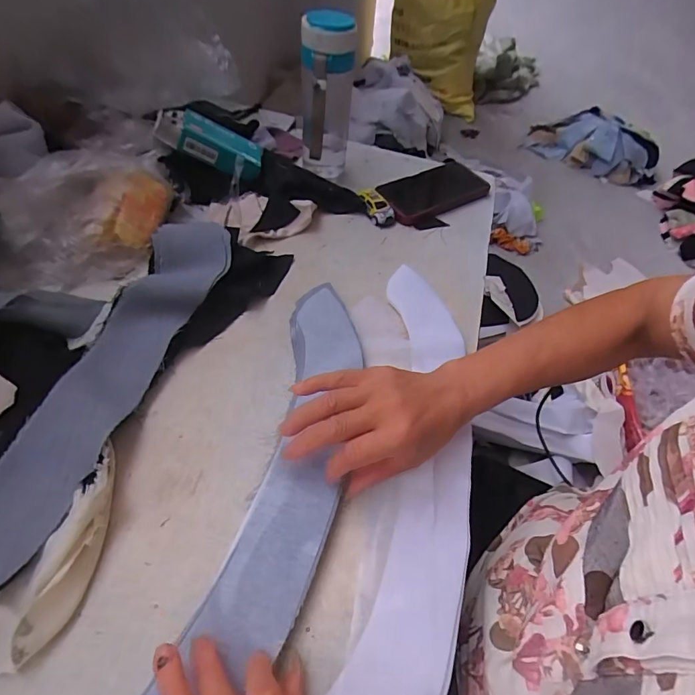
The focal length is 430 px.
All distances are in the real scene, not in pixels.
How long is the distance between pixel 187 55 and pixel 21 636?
604mm

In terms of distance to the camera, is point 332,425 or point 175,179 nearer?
point 332,425

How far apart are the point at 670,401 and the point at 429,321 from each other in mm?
632

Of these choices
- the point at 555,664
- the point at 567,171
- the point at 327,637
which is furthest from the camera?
the point at 567,171

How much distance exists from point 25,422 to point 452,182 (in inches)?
22.71

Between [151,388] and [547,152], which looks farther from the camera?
[547,152]

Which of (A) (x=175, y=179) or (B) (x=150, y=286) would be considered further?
(A) (x=175, y=179)

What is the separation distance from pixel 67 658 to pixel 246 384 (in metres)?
0.228

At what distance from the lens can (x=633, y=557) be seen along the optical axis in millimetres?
215

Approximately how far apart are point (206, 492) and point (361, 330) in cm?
21.5

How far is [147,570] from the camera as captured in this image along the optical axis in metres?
0.304

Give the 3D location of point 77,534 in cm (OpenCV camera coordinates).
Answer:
(-18.5, 12.9, 29.3)

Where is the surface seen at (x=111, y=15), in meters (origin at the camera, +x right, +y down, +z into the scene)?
(-0.252, -0.354, 0.472)

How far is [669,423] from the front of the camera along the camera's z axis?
0.235 m

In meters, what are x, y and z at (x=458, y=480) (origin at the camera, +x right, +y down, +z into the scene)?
(0.091, 0.110, 0.347)

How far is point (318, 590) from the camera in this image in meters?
0.305

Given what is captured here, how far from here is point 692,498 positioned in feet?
0.652

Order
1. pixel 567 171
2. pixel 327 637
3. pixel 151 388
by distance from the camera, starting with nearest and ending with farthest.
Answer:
pixel 327 637, pixel 151 388, pixel 567 171

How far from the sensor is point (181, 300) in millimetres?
427

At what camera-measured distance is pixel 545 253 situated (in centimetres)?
125.8

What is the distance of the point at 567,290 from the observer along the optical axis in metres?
1.131

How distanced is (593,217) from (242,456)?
4.722ft

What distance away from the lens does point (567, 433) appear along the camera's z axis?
784 millimetres
